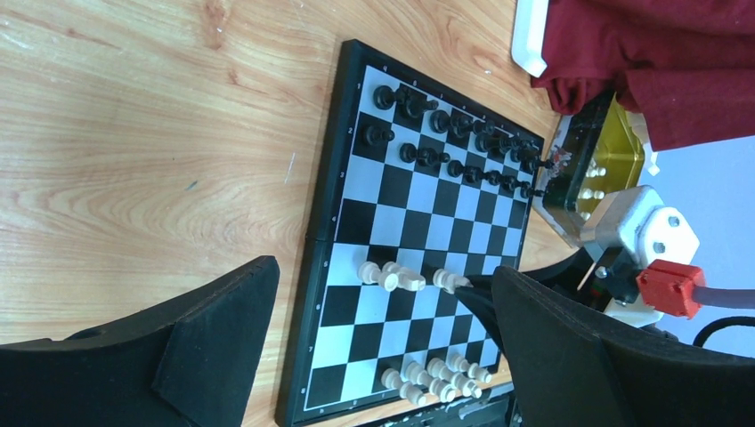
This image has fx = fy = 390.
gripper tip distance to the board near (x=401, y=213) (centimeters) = 16.7
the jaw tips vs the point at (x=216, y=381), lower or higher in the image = higher
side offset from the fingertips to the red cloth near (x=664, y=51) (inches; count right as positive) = +10.8
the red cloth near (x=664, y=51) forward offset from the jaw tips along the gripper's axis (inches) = 11.6
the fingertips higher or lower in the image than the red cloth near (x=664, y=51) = lower
